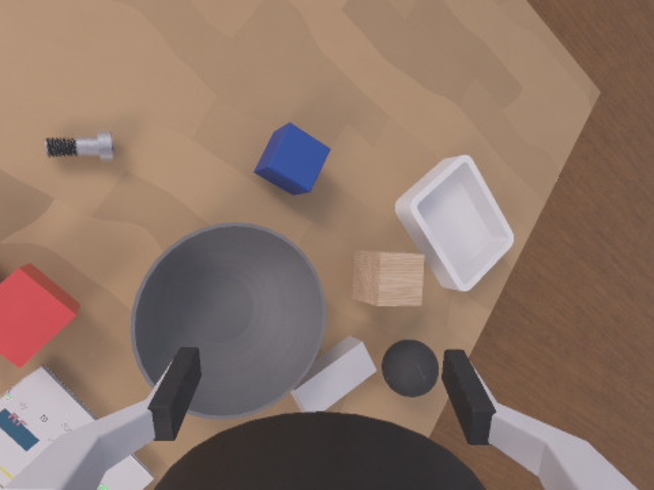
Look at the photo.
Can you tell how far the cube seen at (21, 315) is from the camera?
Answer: 0.299 m.
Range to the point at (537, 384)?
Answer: 1.517 m.
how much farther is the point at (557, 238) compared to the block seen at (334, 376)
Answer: 1.105 m.
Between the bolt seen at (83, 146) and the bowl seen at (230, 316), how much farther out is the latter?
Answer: 0.070 m.
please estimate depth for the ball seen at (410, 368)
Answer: 0.436 m.
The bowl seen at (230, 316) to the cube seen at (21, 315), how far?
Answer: 0.161 m.
